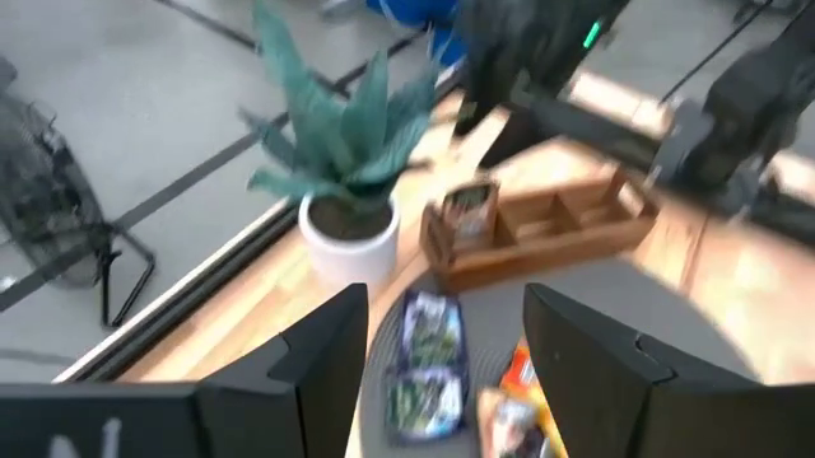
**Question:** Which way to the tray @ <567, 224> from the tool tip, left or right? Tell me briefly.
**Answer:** Looks like right.

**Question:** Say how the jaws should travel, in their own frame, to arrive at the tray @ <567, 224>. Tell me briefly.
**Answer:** Shift 0.164 metres right, 0.094 metres down and 0.343 metres forward.

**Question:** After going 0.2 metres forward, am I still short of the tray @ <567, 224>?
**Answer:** yes

